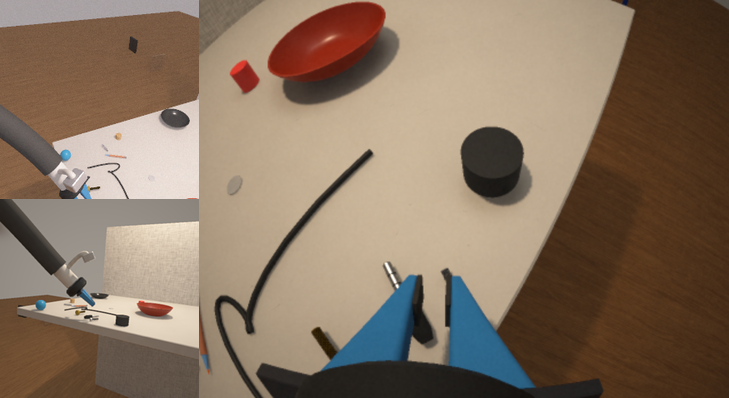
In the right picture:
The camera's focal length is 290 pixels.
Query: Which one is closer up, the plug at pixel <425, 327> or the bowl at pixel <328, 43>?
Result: the plug
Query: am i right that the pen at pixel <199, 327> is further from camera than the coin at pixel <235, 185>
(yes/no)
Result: no
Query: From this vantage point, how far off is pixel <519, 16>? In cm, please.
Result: 32.1 centimeters
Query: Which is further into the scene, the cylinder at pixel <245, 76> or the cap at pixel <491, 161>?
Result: the cylinder
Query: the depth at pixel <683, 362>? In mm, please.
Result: 746 millimeters
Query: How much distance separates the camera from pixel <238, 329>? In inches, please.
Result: 6.8 inches
